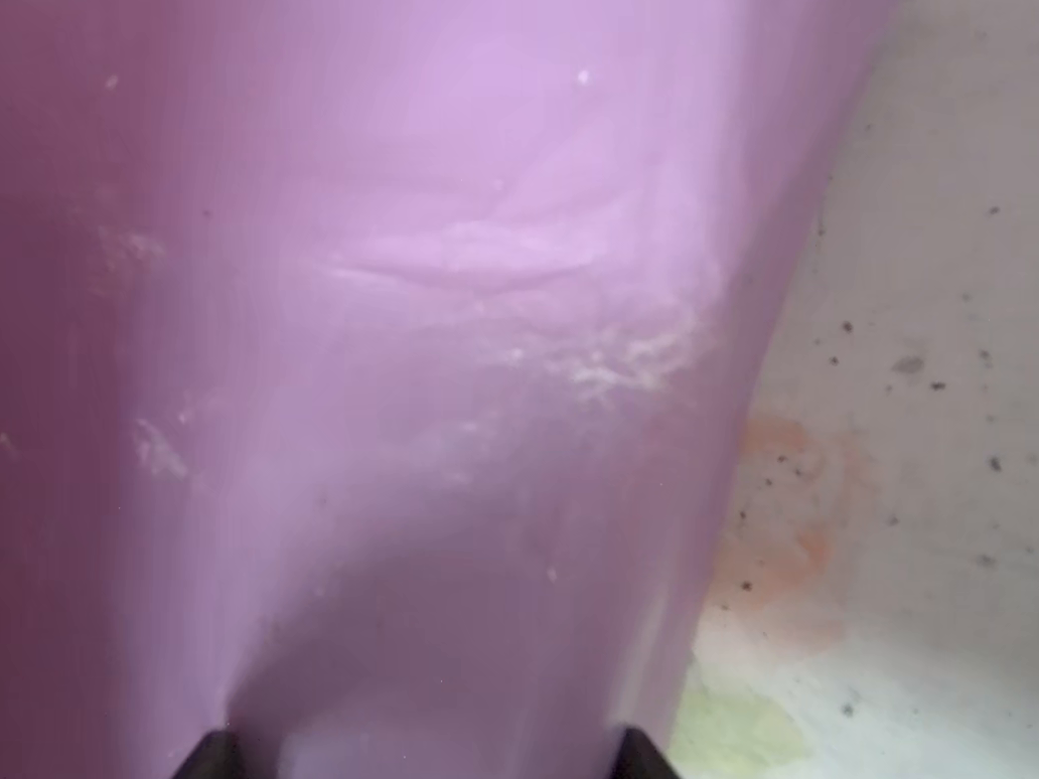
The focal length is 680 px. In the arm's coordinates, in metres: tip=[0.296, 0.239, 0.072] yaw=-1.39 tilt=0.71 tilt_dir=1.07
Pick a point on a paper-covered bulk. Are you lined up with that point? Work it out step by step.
Paper-covered bulk: pixel (417, 161)
Going straight down, the gripper lands at: (415, 769)
Error right in the image: about 0.017 m
Error up in the image: about 0.071 m
Image right, in the arm's axes = (cos(yaw), sin(yaw)) = (cos(-1.39), sin(-1.39)) = (0.180, -0.984)
Image up, in the arm's axes = (-sin(yaw), cos(yaw)) = (0.984, 0.180)
Move = error right * image right + error up * image up = 0.017 * (0.180, -0.984) + 0.071 * (0.984, 0.180) = (0.073, -0.004) m
Target = tip + move = (0.296, 0.239) + (0.073, -0.004) = (0.369, 0.235) m
Distance to move = sqrt(0.073^2 + (-0.004)^2) = 0.073 m
Lined up (within 0.02 m)? 0.073 >= 0.02, so no
